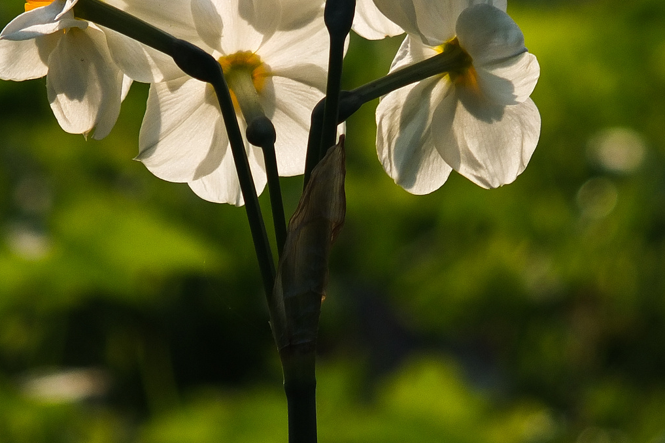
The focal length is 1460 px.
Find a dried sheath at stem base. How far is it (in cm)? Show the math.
Pixel: (310, 250)
Edge pixels: (286, 345), (343, 136)
Size in the image = √((343 − 286)² + (345 − 136)²) = 217 px
Real size ≈ 3.6 cm
Distance from the camera = focal length × real size ÷ size in the image = 1460 × 3.6 ÷ 217 = 24.2 cm
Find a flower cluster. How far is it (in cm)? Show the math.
Pixel: (284, 14)
Edge pixels: (0, 35), (505, 10)
Size in the image = √((505 − 0)² + (35 − 10)²) = 506 px
Real size ≈ 9.2 cm
Distance from the camera = focal length × real size ÷ size in the image = 1460 × 9.2 ÷ 506 = 26.5 cm
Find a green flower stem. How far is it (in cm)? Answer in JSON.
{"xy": [220, 85], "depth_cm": 24.6}
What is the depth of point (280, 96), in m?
0.279
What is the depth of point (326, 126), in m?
0.240
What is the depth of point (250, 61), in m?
0.274
